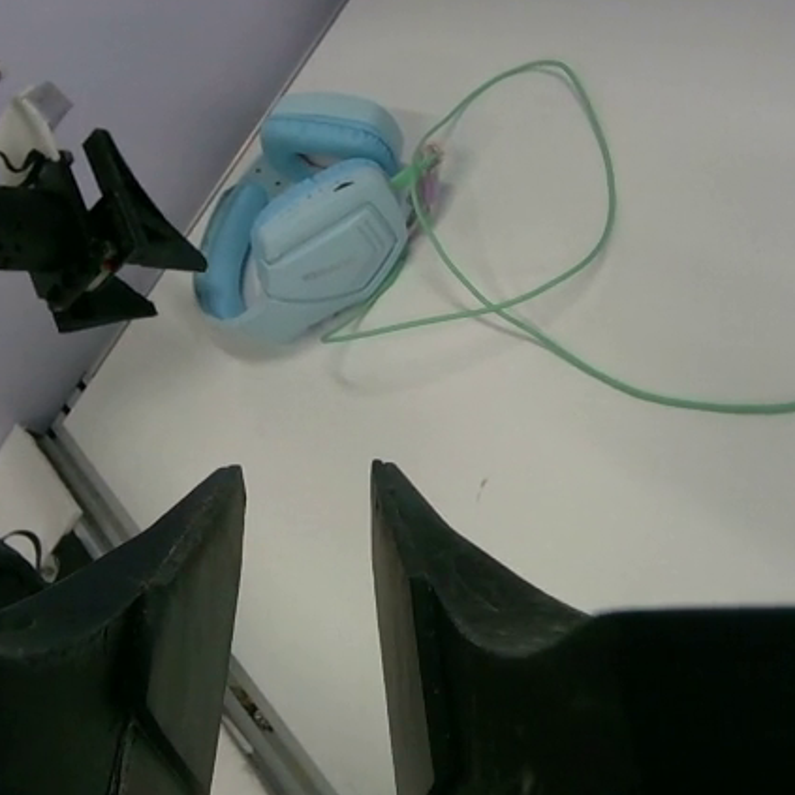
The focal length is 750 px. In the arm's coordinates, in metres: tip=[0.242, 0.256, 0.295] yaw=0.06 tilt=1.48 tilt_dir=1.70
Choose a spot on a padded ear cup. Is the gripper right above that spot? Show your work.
Padded ear cup: at (311, 124)
Going straight down, the gripper lands at: (671, 693)
Gap right in the picture ~ -0.125 m
Gap up in the picture ~ 0.379 m
Picture right, in the arm's axes = (cos(yaw), sin(yaw)) = (cos(0.06), sin(0.06)) = (0.998, 0.060)
Picture up, in the arm's axes = (-sin(yaw), cos(yaw)) = (-0.060, 0.998)
Move = gap right * picture right + gap up * picture up = -0.125 * (0.998, 0.060) + 0.379 * (-0.060, 0.998) = (-0.147, 0.371) m
New position = tip + move = (0.242, 0.256) + (-0.147, 0.371) = (0.095, 0.627) m
Distance to move = sqrt((-0.147)**2 + 0.371**2) = 0.399 m
Lined up (within 0.02 m)? 0.399 >= 0.02, so no
